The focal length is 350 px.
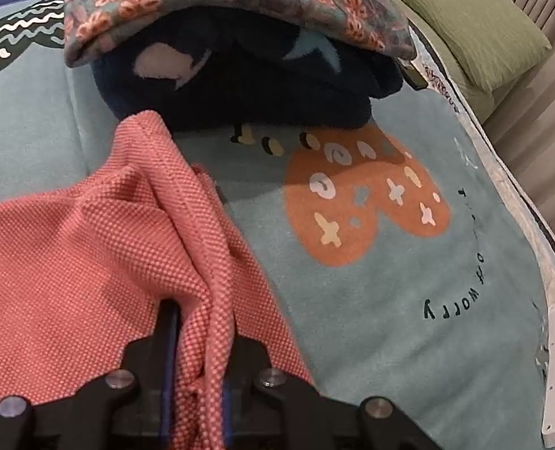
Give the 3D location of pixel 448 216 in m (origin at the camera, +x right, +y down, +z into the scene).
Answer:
(0.137, -0.007, 0.254)

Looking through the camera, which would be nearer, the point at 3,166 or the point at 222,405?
the point at 222,405

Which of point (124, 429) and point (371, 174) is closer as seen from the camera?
point (124, 429)

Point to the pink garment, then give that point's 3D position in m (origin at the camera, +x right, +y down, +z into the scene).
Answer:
(11,275), at (-0.105, 0.021, 0.109)

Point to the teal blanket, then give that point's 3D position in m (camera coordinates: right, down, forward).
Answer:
[408, 348], at (0.077, 0.068, 0.179)

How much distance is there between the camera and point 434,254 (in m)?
0.22

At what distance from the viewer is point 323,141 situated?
0.756 ft

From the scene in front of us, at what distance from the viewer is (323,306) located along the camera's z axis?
0.17 meters

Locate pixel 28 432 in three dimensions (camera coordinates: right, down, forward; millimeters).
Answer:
(-50, 45, 50)

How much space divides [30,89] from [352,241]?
0.23m

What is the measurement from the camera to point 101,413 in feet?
0.19

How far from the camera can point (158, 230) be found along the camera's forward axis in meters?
0.11

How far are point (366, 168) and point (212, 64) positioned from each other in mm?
122

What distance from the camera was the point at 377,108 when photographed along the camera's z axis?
0.29 m

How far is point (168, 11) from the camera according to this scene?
124 millimetres

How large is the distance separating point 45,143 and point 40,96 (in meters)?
0.04

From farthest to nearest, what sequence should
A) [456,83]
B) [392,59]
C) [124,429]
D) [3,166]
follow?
[456,83], [392,59], [3,166], [124,429]

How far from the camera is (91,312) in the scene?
113 mm

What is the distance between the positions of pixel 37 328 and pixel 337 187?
0.18 m
